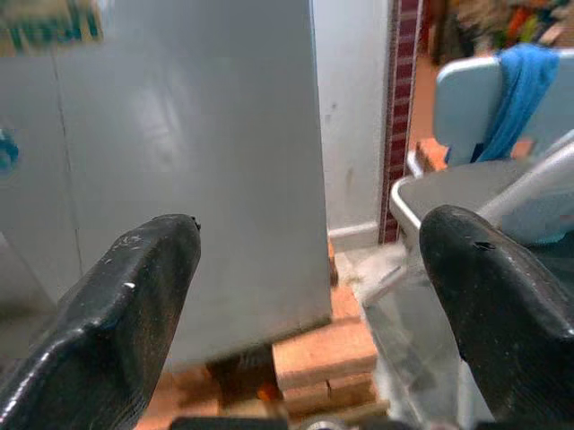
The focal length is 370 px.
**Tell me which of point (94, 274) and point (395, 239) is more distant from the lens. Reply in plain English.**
It's point (395, 239).

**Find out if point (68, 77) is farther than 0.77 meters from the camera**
no

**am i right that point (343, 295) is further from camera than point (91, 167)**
yes

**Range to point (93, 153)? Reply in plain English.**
Depth: 0.467 meters.

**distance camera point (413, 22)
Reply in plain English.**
Its depth is about 0.866 meters.

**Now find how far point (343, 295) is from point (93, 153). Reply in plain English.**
Roughly 0.602 meters in a straight line.

